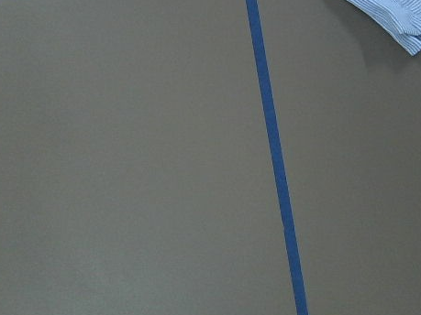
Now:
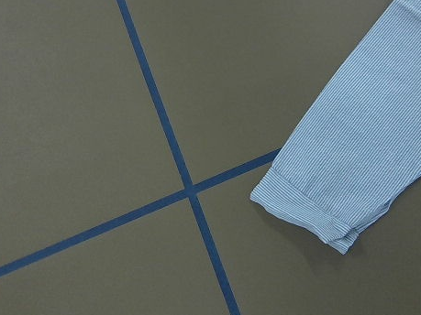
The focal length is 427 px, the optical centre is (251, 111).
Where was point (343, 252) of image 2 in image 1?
[412, 53]
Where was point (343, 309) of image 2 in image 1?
[392, 117]
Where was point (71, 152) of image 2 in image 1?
out of view
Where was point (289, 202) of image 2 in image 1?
out of view
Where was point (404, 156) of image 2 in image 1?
out of view
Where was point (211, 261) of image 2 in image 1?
[251, 33]
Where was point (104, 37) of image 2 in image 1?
out of view
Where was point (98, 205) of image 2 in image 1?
out of view
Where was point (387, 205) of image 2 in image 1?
out of view
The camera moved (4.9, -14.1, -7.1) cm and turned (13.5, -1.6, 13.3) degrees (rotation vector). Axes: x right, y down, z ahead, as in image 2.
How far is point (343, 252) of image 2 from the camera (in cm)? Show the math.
In image 1: (412, 53)
Lens distortion: small
Without the rotation = (412, 53) rotated by (-13.5, 1.6, -13.3) degrees = (417, 116)
Shift in y = 116 − 252 = -136 px
Pixels from centre = 116 − 111 = 5 px
Depth = (focal length × move down − pixels from centre × move ahead) / shift = (427 × (-14.1) − 5 × (-7.1)) / (-136) = (-6020.7 − (-35.5)) / (-136) = -5985.2 / (-136) = 44.0 cm
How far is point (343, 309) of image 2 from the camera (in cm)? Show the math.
In image 1: (392, 117)
Lens distortion: small
Without the rotation = (392, 117) rotated by (-13.5, 1.6, -13.3) degrees = (418, 184)
Shift in y = 184 − 309 = -125 px
Pixels from centre = 184 − 111 = 73 px
Depth = (focal length × move down − pixels from centre × move ahead) / shift = (427 × (-14.1) − 73 × (-7.1)) / (-125) = (-6020.7 − (-518.3)) / (-125) = -5502.4 / (-125) = 44.0 cm
